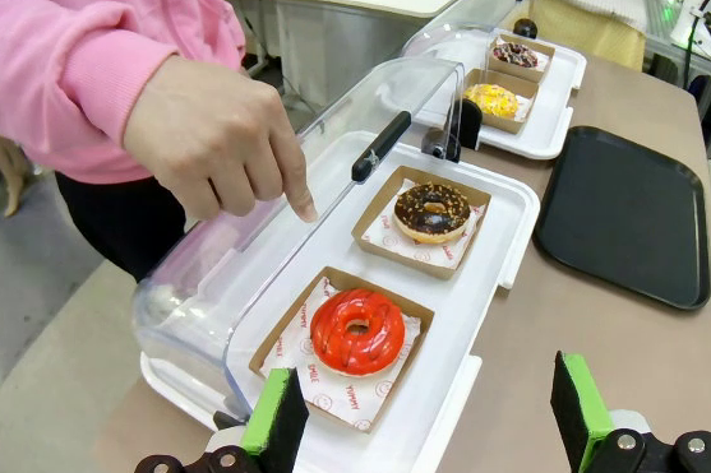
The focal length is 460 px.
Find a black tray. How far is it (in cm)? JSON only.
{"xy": [623, 218], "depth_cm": 61.7}
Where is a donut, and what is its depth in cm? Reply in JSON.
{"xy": [356, 328], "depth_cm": 46.1}
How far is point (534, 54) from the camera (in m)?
0.903
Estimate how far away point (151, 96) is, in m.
0.240
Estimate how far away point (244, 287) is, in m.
0.304
